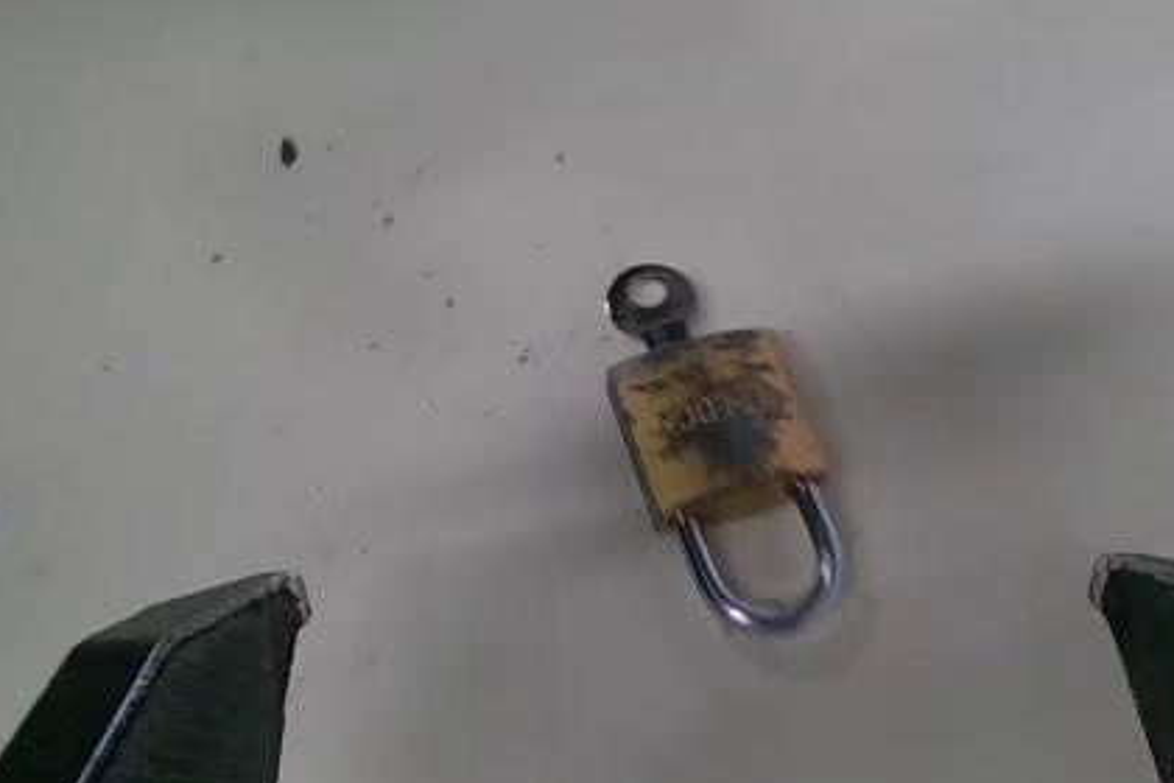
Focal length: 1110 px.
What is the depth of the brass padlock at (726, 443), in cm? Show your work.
Physical span ≈ 2.2 cm
Edges: (639, 474), (800, 417)
Apparent span = √((800 − 639)² + (474 − 417)²) = 171 px
Depth = focal length × physical span ÷ apparent span = 1110 × 2.2 ÷ 171 = 14.3 cm
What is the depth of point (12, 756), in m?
0.07
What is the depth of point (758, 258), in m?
0.16
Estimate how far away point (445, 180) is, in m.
0.17
